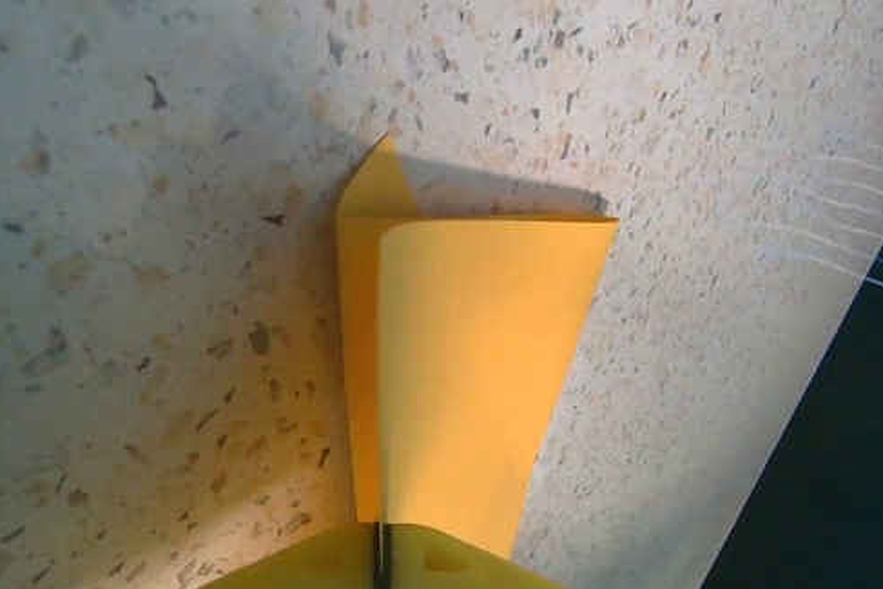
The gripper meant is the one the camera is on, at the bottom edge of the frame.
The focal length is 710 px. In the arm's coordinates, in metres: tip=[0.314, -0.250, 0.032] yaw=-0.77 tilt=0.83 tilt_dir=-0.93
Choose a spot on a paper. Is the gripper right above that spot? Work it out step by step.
Paper: pixel (465, 312)
Spot straight below the gripper: (279, 479)
Error right in the picture ≈ 0.035 m
Error up in the picture ≈ 0.016 m
Picture right, in the arm's axes = (cos(yaw), sin(yaw)) = (cos(-0.77), sin(-0.77)) = (0.718, -0.696)
Picture up, in the arm's axes = (-sin(yaw), cos(yaw)) = (0.696, 0.718)
Move = error right × picture right + error up × picture up = 0.035 × (0.718, -0.696) + 0.016 × (0.696, 0.718) = (0.036, -0.013) m
New position = tip + move = (0.314, -0.250) + (0.036, -0.013) = (0.350, -0.263) m
Distance to move = √(0.036² + (-0.013)²) = 0.038 m
Lined up (within 0.02 m)? 0.038 ≥ 0.02, so no
